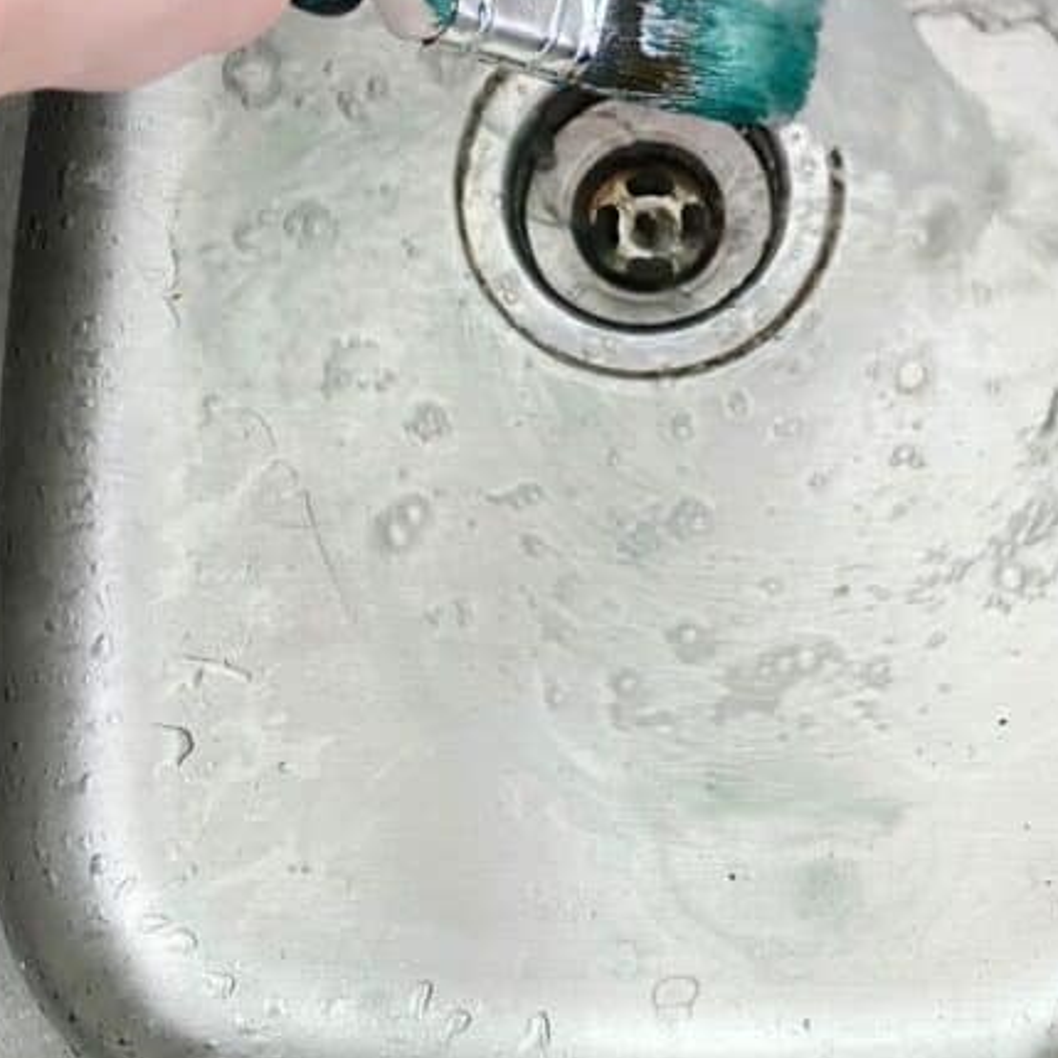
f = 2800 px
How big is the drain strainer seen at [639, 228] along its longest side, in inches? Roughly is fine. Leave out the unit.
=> 4
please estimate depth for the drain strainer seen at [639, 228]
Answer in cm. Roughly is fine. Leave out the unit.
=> 84
